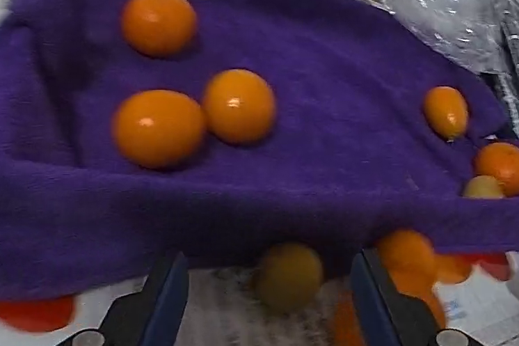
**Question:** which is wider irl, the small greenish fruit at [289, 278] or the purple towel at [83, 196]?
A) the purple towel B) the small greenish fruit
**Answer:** A) the purple towel

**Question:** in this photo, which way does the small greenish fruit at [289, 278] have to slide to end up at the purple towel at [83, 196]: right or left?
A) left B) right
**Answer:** A) left

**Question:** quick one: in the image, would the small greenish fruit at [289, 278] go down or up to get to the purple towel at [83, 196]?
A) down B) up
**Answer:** B) up

